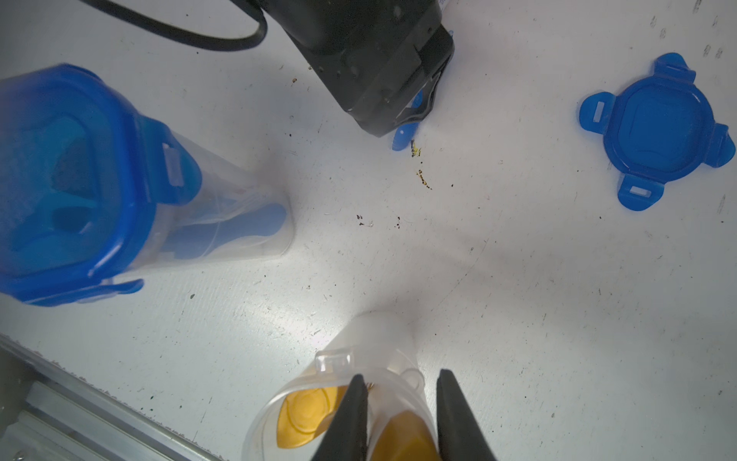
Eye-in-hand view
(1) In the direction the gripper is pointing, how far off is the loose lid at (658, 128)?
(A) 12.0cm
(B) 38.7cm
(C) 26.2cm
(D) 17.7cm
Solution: (D)
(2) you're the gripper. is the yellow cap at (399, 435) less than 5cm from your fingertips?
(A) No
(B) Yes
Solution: (B)
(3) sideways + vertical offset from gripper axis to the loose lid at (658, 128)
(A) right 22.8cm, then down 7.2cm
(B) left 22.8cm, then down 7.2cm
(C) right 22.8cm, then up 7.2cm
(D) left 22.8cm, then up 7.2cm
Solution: (C)
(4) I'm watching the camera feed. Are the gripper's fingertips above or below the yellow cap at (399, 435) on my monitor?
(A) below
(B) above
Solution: (B)
